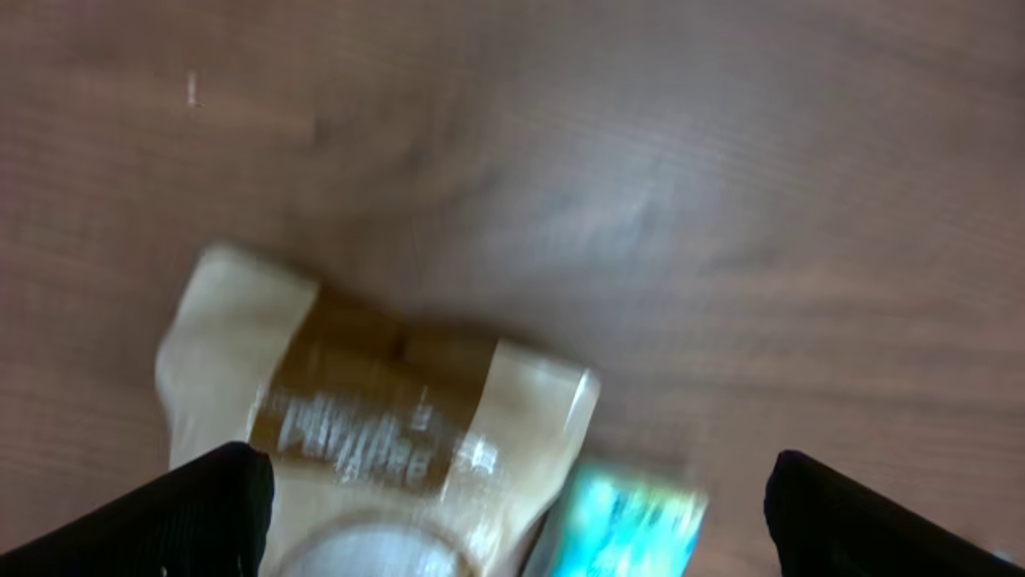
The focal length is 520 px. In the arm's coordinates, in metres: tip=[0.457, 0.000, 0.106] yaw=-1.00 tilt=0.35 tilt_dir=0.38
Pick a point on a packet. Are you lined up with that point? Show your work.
Packet: pixel (414, 422)
Going straight down, the gripper lands at: (492, 349)
Offset right in the image ~ -0.029 m
Offset up in the image ~ -0.024 m
Image right, in the arm's axes = (cos(yaw), sin(yaw)) = (cos(-1.00), sin(-1.00)) = (0.540, -0.841)
Image up, in the arm's axes = (-sin(yaw), cos(yaw)) = (0.841, 0.540)
Move = offset right * image right + offset up * image up = -0.029 * (0.540, -0.841) + (-0.024) * (0.841, 0.540) = (-0.036, 0.011) m
Target = tip + move = (0.457, 0.000) + (-0.036, 0.011) = (0.421, 0.011) m
Distance to move = sqrt((-0.036)**2 + 0.011**2) = 0.038 m
Lined up (within 0.02 m)? 0.038 >= 0.02, so no
